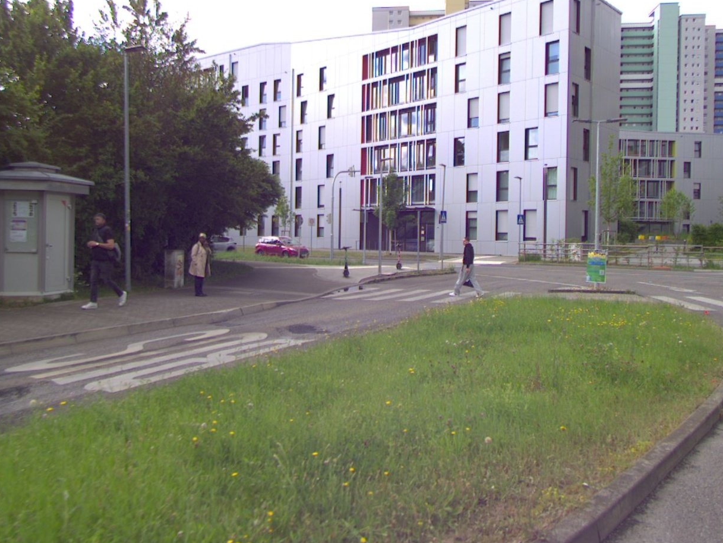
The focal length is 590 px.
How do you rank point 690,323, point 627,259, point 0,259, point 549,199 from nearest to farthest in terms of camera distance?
point 690,323 < point 0,259 < point 627,259 < point 549,199

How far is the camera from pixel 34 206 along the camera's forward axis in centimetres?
1141

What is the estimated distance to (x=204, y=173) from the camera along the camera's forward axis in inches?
726

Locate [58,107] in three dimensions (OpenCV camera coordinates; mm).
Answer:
(-7823, -4069, 14666)

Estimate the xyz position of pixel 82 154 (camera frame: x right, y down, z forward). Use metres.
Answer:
(-7.45, -3.01, 15.27)

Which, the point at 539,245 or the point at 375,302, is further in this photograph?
the point at 539,245

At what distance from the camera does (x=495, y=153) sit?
44.0 meters

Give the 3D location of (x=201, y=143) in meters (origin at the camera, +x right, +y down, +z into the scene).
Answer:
(-5.03, -3.88, 18.14)

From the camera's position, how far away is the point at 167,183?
17.6 m

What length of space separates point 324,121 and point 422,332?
51.1 metres

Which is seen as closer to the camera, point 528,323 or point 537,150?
point 528,323

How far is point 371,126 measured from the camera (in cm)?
5254

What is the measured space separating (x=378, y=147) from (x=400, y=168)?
364 cm

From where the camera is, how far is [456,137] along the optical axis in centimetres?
4662

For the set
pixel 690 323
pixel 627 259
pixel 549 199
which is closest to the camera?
pixel 690 323

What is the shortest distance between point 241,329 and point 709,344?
6828 mm

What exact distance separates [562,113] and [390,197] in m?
13.1

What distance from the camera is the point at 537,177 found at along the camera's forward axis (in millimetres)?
41807

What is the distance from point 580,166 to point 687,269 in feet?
47.1

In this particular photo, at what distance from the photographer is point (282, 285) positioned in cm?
2010

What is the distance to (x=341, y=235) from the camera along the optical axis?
5575cm

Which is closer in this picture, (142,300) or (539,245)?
(142,300)

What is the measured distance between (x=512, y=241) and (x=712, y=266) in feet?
49.1
